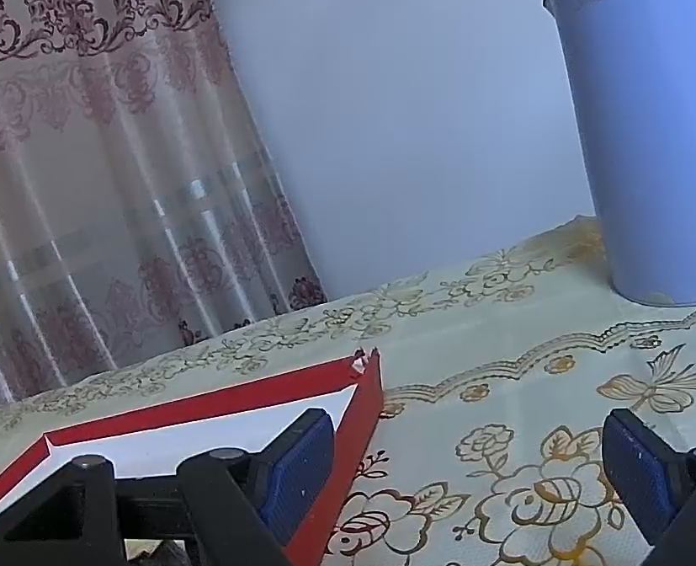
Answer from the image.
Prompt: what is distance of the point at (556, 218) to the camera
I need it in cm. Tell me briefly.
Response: The point at (556, 218) has a depth from the camera of 103.9 centimetres.

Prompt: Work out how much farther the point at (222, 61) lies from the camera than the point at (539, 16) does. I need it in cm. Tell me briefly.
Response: With the point at (539, 16) set to zero depth, the point at (222, 61) sits at 41.8 centimetres.

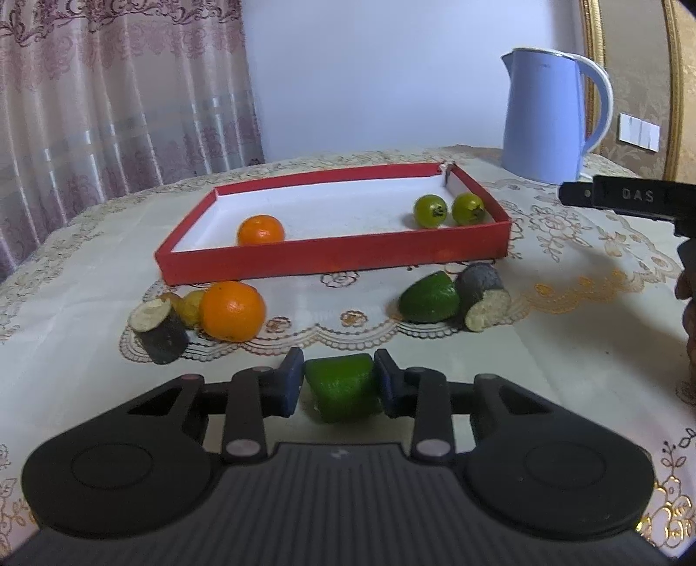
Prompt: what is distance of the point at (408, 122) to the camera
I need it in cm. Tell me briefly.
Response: The point at (408, 122) has a depth from the camera of 103.1 centimetres.

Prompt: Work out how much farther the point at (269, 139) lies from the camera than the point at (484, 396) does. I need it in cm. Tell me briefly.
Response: With the point at (484, 396) set to zero depth, the point at (269, 139) sits at 116.0 centimetres.

